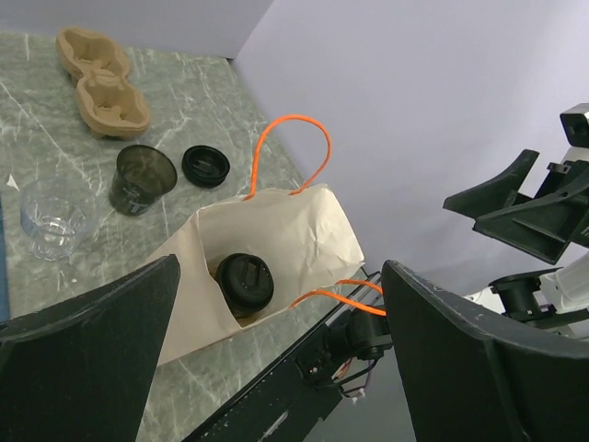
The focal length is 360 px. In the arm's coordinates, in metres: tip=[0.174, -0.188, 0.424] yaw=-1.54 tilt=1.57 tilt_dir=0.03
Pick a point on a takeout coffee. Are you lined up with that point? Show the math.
Takeout coffee: pixel (246, 283)
Going straight down, the gripper lands at: (61, 421)
Gap right in the picture ≈ 0.143 m
Gap up in the picture ≈ 0.174 m
Picture right, in the arm's axes = (cos(yaw), sin(yaw)) = (cos(-1.54), sin(-1.54)) = (0.031, -1.000)
Picture up, in the arm's axes = (-sin(yaw), cos(yaw)) = (1.000, 0.031)
Move = gap right × picture right + gap up × picture up = 0.143 × (0.031, -1.000) + 0.174 × (1.000, 0.031) = (0.178, -0.138) m
New position = tip + move = (0.174, -0.188) + (0.178, -0.138) = (0.352, -0.326) m
Length of the move = √(0.178² + (-0.138)²) = 0.225 m
Lined up (within 0.02 m)? 0.225 ≥ 0.02, so no
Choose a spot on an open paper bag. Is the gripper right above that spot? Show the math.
Open paper bag: pixel (286, 231)
Going straight down, the gripper lands at: (61, 421)
Gap right in the picture ≈ 0.167 m
Gap up in the picture ≈ 0.241 m
Picture right, in the arm's axes = (cos(yaw), sin(yaw)) = (cos(-1.54), sin(-1.54)) = (0.031, -1.000)
Picture up, in the arm's axes = (-sin(yaw), cos(yaw)) = (1.000, 0.031)
Move = gap right × picture right + gap up × picture up = 0.167 × (0.031, -1.000) + 0.241 × (1.000, 0.031) = (0.246, -0.160) m
New position = tip + move = (0.174, -0.188) + (0.246, -0.160) = (0.420, -0.348) m
Length of the move = √(0.246² + (-0.160)²) = 0.293 m
Lined up (within 0.02 m)? 0.293 ≥ 0.02, so no
